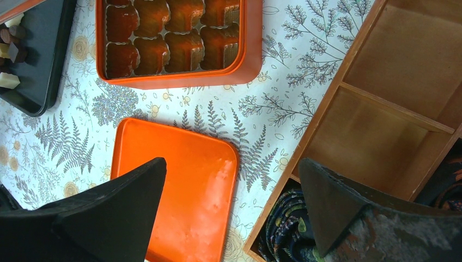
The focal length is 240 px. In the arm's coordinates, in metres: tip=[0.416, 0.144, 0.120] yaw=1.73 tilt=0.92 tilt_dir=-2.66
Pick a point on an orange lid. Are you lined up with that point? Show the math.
Orange lid: pixel (188, 236)
Where the gripper would land if it went straight down: (274, 148)
Gap right in the picture ≈ -0.112 m
Gap up in the picture ≈ -0.115 m
Picture right, in the arm's axes = (cos(yaw), sin(yaw)) = (cos(1.73), sin(1.73)) = (-0.159, 0.987)
Picture up, in the arm's axes = (-sin(yaw), cos(yaw)) = (-0.987, -0.159)
Move = gap right * picture right + gap up * picture up = -0.112 * (-0.159, 0.987) + (-0.115) * (-0.987, -0.159) = (0.131, -0.092) m
Target = tip + move = (0.416, 0.144) + (0.131, -0.092) = (0.547, 0.052) m
Distance to move = sqrt(0.131^2 + (-0.092)^2) = 0.160 m
Lined up (within 0.02 m)? 0.160 >= 0.02, so no
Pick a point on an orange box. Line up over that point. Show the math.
Orange box: pixel (241, 72)
Where the gripper would land if it went straight down: (274, 148)
Gap right in the picture ≈ -0.021 m
Gap up in the picture ≈ 0.075 m
Picture right, in the arm's axes = (cos(yaw), sin(yaw)) = (cos(1.73), sin(1.73)) = (-0.159, 0.987)
Picture up, in the arm's axes = (-sin(yaw), cos(yaw)) = (-0.987, -0.159)
Move = gap right * picture right + gap up * picture up = -0.021 * (-0.159, 0.987) + 0.075 * (-0.987, -0.159) = (-0.071, -0.033) m
Target = tip + move = (0.416, 0.144) + (-0.071, -0.033) = (0.345, 0.111) m
Distance to move = sqrt((-0.071)^2 + (-0.033)^2) = 0.078 m
Already lined up (within 0.02 m)? 0.078 >= 0.02, so no
